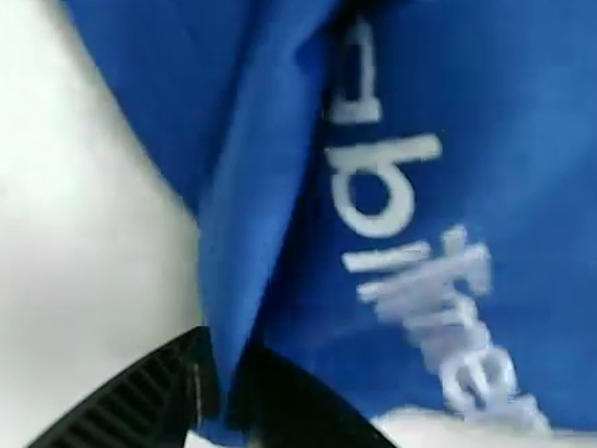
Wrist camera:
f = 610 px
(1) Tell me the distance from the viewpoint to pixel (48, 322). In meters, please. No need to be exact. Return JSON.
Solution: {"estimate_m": 0.14}
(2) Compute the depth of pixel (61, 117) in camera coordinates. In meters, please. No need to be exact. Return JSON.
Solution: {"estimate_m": 0.12}
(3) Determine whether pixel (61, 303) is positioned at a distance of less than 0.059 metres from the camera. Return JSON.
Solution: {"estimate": false}
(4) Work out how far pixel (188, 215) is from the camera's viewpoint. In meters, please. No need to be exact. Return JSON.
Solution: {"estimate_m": 0.13}
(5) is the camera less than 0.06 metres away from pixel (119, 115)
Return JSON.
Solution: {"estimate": false}
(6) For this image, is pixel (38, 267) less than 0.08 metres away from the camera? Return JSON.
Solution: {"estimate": false}
